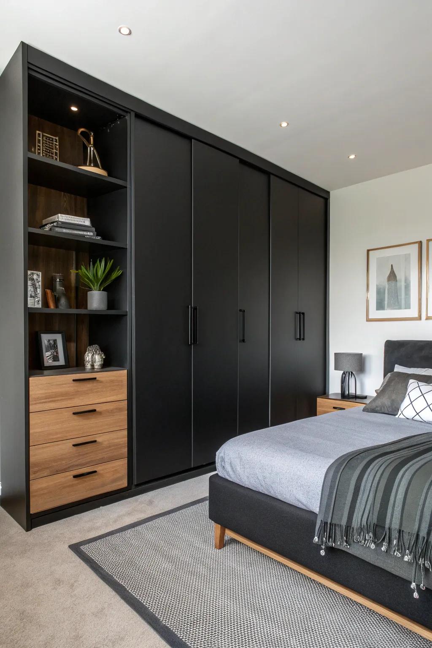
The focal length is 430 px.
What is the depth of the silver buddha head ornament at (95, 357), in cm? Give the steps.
Opposite edges: (94, 344), (94, 369)
True span: about 16.4 cm
Apparent span = 369 - 344 = 25 px
Depth = focal length * true span / apparent span = 430 * 16.4 / 25 = 282.1 cm
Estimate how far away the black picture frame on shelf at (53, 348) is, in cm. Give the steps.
Opposite edges: (54, 331), (54, 368)
True span: about 24.0 cm
Apparent span = 368 - 331 = 37 px
Depth = focal length * true span / apparent span = 430 * 24.0 / 37 = 278.9 cm
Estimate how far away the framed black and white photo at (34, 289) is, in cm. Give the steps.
Opposite edges: (34, 270), (34, 308)
True span: about 24.2 cm
Apparent span = 308 - 270 = 38 px
Depth = focal length * true span / apparent span = 430 * 24.2 / 38 = 273.8 cm
